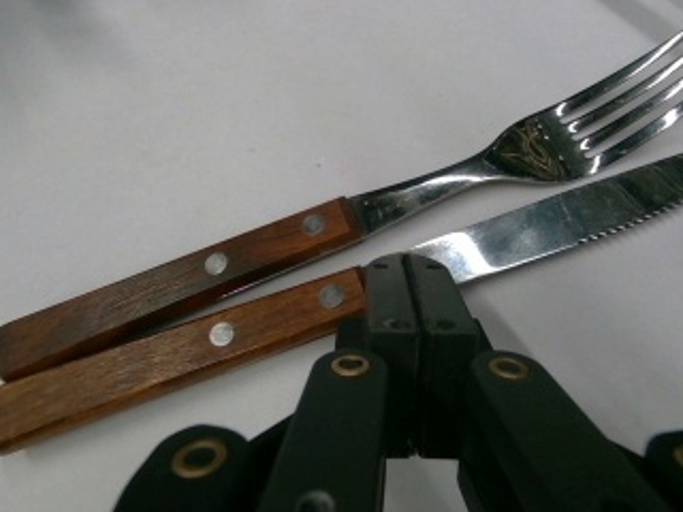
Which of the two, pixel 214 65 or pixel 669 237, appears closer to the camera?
pixel 669 237

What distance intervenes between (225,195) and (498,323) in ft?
0.279

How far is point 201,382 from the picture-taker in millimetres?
118

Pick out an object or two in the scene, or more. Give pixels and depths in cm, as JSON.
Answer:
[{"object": "fork", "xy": [255, 250], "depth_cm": 11.9}, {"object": "knife", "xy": [585, 214], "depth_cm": 11.3}]

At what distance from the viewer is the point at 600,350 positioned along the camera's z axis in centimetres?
10.5

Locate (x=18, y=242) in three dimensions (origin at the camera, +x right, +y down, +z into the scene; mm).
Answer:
(-99, -4, 145)

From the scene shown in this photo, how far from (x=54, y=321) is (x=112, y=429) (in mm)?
31

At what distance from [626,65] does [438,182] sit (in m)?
0.069

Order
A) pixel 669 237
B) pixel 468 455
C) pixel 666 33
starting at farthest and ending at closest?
pixel 666 33 > pixel 669 237 > pixel 468 455

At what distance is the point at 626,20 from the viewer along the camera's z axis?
14.0 centimetres

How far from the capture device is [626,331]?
0.106 m

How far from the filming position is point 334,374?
0.212 ft

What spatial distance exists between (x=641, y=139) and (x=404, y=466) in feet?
0.342

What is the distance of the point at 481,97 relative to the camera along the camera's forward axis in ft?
0.452

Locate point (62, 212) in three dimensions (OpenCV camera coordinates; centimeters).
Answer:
(-8.7, -1.4, 14.7)

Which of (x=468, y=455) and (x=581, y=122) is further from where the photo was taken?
(x=581, y=122)

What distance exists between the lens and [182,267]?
0.120 m

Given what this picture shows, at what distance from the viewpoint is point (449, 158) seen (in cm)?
13.1
